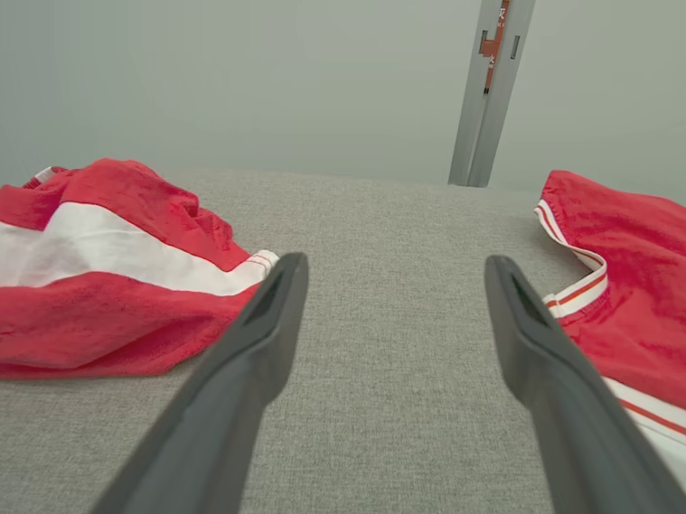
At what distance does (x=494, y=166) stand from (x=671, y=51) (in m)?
0.331

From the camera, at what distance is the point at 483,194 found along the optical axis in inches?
18.14

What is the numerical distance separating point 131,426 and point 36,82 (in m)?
0.725

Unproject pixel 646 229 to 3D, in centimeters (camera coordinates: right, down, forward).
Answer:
(23.0, -2.0, 31.1)

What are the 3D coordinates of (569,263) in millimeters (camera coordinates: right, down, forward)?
(182, 5, 337)

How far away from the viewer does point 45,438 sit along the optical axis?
0.212m

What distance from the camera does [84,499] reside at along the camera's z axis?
19.2 centimetres

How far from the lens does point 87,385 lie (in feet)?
0.770

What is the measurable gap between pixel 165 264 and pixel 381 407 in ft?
0.464

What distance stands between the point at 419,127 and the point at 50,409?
648 mm

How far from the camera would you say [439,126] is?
73.0 centimetres

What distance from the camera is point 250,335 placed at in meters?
0.083

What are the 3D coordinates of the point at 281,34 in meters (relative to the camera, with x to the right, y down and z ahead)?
(-0.092, -0.337, 0.666)

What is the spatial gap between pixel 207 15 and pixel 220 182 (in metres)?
0.363

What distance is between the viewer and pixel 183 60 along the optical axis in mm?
692

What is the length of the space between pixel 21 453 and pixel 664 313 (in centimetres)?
35.8

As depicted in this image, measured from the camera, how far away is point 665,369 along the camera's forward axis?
224 mm

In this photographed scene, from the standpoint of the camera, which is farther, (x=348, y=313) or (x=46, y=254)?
(x=348, y=313)

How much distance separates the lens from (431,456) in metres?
0.208

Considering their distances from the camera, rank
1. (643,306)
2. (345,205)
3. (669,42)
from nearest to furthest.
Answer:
(643,306) → (345,205) → (669,42)

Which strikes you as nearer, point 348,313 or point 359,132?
point 348,313

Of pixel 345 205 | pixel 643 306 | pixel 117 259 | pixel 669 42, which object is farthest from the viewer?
pixel 669 42
